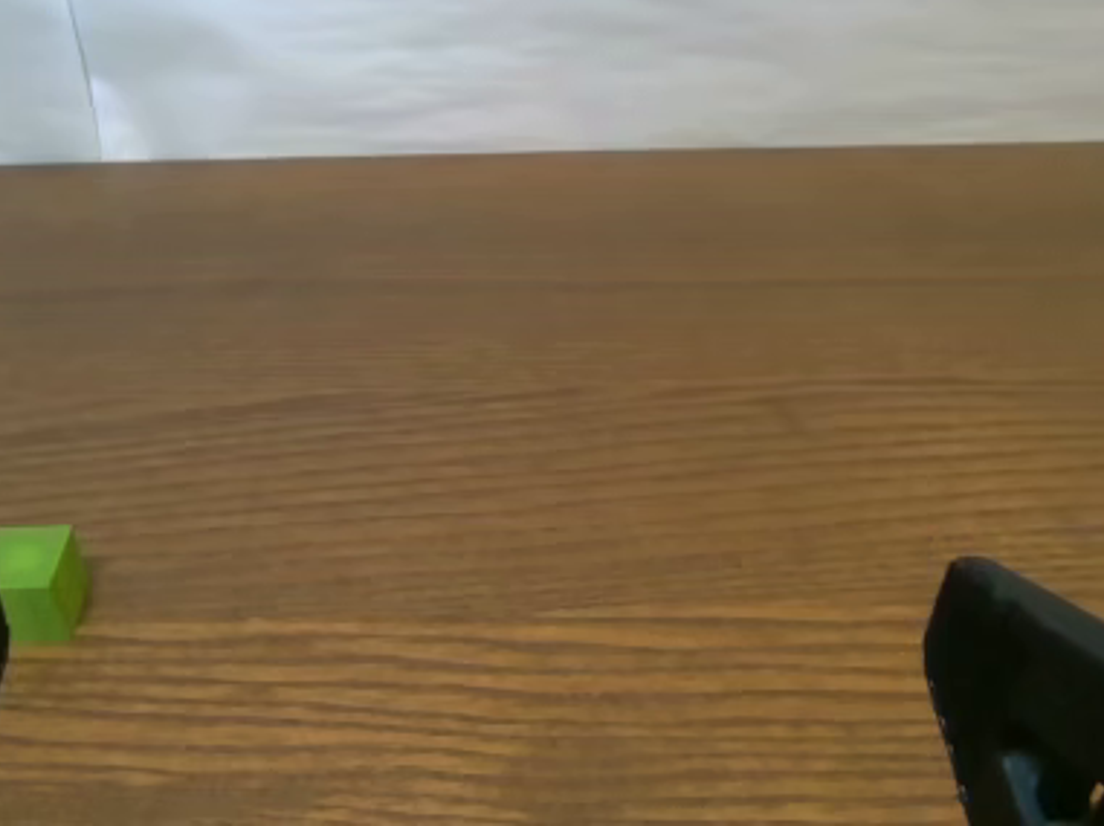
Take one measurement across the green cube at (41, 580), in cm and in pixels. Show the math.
Physical size ≈ 3.8 cm
Endpoints: (24, 528), (61, 638)
Apparent size = √((61 - 24)² + (638 - 528)²) = 116 px
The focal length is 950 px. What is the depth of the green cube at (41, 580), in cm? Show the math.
Distance = focal length · physical size / apparent size = 950 · 3.8 / 116 = 31.1 cm
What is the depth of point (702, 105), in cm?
62.8
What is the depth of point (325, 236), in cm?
54.6
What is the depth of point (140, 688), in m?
0.289
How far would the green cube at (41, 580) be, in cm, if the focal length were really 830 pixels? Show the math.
Distance = focal length · physical size / apparent size = 830 · 3.8 / 116 = 27.2 cm
